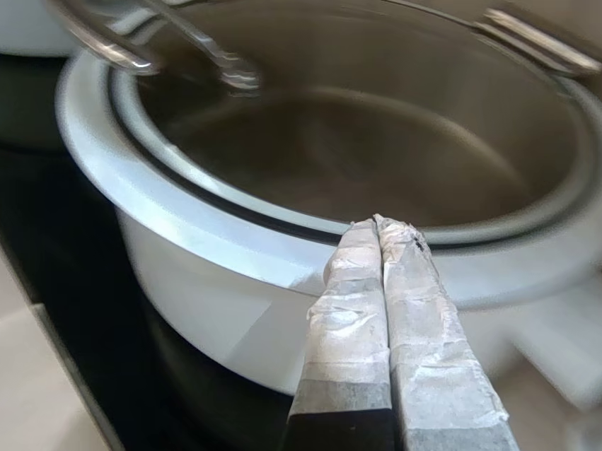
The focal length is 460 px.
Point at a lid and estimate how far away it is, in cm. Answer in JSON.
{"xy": [407, 124], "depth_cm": 43.6}
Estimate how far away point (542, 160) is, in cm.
35.2
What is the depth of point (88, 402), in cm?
25.2
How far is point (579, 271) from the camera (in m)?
0.21
